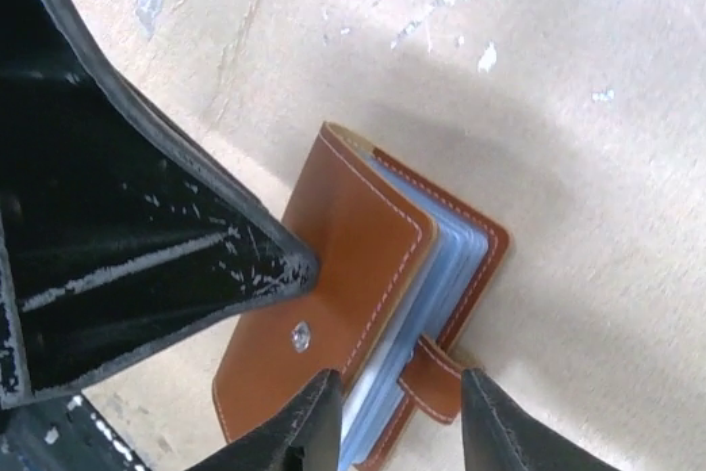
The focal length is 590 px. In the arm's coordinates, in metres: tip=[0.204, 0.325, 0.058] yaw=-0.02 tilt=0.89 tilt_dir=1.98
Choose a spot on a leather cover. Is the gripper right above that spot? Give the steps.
Leather cover: at (368, 234)
Spot straight below the gripper: (446, 361)
Gap right in the image ≈ -0.012 m
Gap up in the image ≈ 0.037 m
Image right, in the arm's axes = (cos(yaw), sin(yaw)) = (cos(-0.02), sin(-0.02)) = (1.000, -0.020)
Image up, in the arm's axes = (-sin(yaw), cos(yaw)) = (0.020, 1.000)
Move = gap right · image right + gap up · image up = -0.012 · (1.000, -0.020) + 0.037 · (0.020, 1.000) = (-0.011, 0.037) m
Goal = tip + move = (0.204, 0.325) + (-0.011, 0.037) = (0.193, 0.362) m
Distance to move = √((-0.011)² + 0.037²) = 0.039 m
Lined up (within 0.02 m)? 0.039 ≥ 0.02, so no
